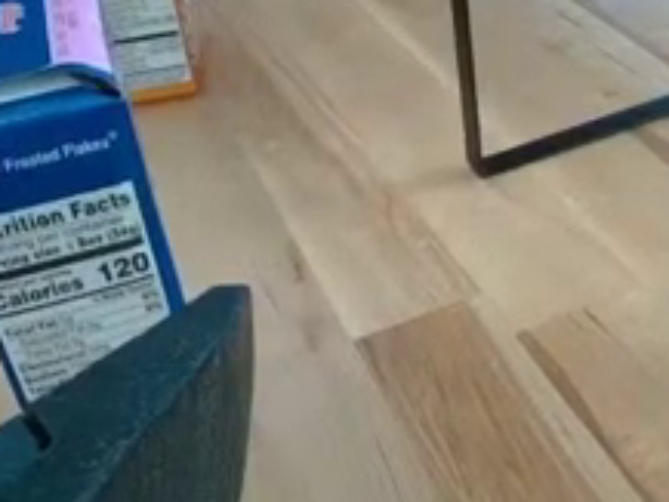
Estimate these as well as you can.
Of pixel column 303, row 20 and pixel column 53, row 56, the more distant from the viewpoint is pixel column 303, row 20.
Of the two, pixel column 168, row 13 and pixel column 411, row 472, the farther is pixel column 168, row 13.
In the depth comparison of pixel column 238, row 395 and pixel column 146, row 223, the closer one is pixel column 238, row 395.
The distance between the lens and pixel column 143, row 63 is 439 mm.
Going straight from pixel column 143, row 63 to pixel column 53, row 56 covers 240 mm.
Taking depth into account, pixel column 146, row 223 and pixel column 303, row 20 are 310 mm apart.
